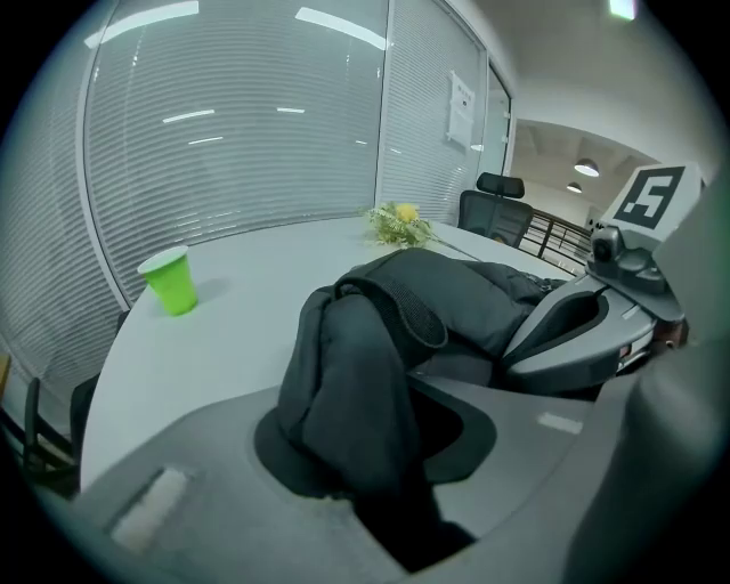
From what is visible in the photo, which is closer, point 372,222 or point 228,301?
point 228,301

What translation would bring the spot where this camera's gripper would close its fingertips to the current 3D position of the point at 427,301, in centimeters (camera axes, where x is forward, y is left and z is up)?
(0.8, -3.5, 4.4)

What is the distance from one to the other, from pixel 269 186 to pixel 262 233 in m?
0.175

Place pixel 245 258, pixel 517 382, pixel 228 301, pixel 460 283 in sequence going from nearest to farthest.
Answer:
pixel 517 382 < pixel 460 283 < pixel 228 301 < pixel 245 258

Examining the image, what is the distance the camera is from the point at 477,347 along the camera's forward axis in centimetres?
11.9

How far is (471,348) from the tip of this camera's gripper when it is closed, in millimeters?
76

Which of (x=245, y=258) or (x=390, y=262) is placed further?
(x=245, y=258)

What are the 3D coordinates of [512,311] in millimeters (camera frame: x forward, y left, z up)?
(125, -129, -21)

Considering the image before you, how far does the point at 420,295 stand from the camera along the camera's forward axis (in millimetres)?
118

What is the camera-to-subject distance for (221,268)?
10.90 inches

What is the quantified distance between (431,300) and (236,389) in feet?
0.554

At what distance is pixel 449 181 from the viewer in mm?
1024

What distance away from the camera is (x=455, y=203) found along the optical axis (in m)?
1.181

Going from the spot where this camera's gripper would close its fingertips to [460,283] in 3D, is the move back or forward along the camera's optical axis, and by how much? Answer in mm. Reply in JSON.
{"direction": "forward", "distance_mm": 22}

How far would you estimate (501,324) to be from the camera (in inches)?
4.65

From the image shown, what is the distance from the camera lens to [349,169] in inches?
24.50

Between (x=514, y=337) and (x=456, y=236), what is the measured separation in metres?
0.507

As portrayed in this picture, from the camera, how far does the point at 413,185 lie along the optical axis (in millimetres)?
855

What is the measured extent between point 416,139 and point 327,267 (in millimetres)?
916

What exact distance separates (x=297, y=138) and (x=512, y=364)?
2.486 feet

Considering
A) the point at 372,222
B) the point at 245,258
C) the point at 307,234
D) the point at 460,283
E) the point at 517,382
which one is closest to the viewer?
the point at 517,382

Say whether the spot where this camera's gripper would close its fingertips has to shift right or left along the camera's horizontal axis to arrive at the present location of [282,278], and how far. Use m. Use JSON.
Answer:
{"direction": "left", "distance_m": 0.142}

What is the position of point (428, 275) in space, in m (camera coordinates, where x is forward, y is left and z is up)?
(0.132, -0.048, 0.010)

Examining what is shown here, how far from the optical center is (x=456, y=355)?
118mm

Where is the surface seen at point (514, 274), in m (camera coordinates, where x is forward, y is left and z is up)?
(0.183, -0.192, 0.018)

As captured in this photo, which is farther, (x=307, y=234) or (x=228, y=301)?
(x=307, y=234)

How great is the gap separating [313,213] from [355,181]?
23.1 cm
